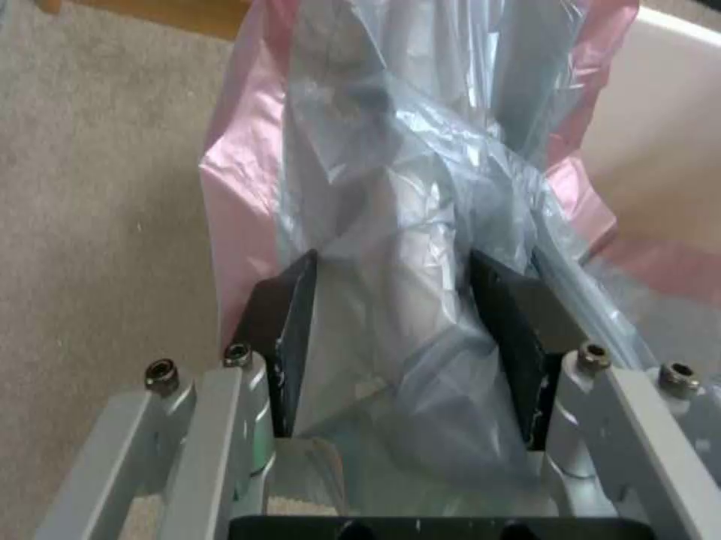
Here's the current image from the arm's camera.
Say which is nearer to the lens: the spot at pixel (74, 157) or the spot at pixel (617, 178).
The spot at pixel (617, 178).
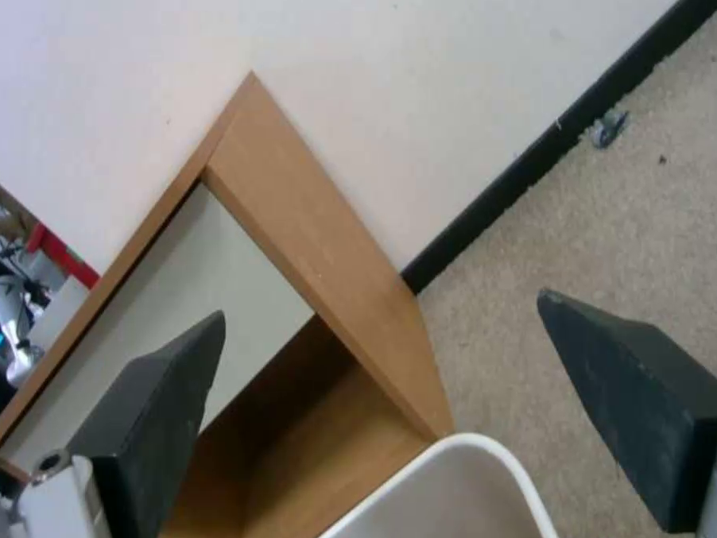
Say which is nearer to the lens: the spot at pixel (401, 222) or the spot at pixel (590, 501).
The spot at pixel (590, 501).
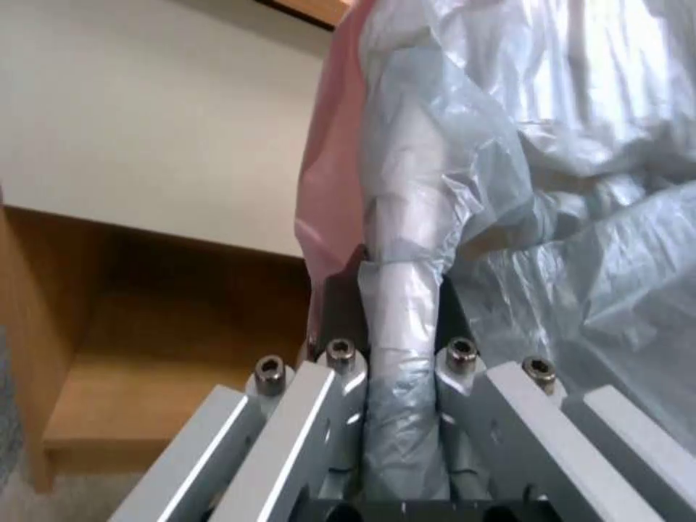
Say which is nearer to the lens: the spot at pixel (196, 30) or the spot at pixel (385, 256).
The spot at pixel (385, 256).
